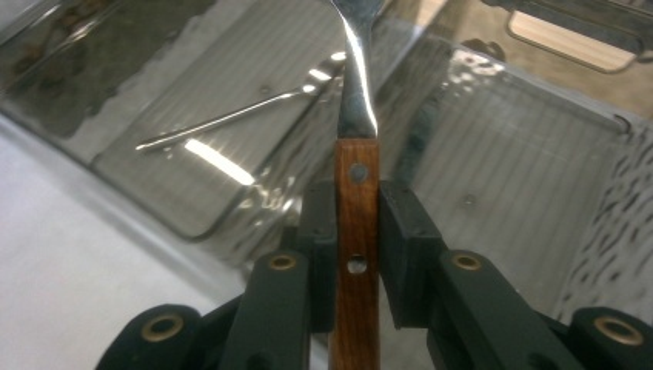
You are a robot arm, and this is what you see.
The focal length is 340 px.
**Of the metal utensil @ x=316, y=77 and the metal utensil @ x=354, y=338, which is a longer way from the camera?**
The metal utensil @ x=316, y=77.

